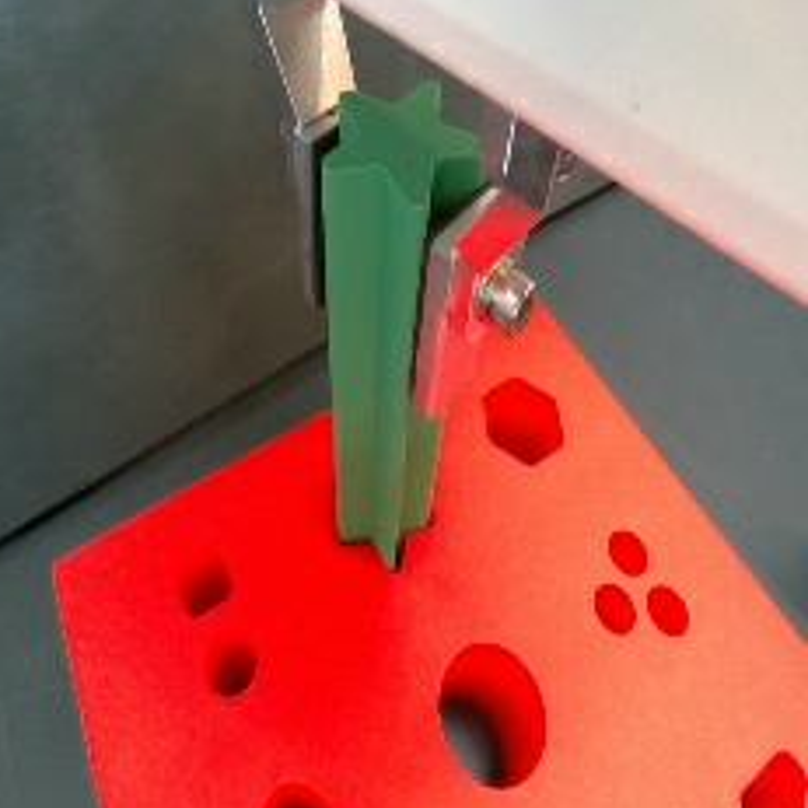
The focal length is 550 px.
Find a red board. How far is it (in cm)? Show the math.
Pixel: (239, 669)
Edge pixels: (61, 596), (764, 596)
Span in pixels = 764 - 61 = 703 px
True span ≈ 25.8 cm
Depth = focal length · true span / span in pixels = 550 · 25.8 / 703 = 20.2 cm
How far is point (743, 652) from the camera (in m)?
0.193
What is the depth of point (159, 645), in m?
0.187
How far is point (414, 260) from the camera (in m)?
0.115
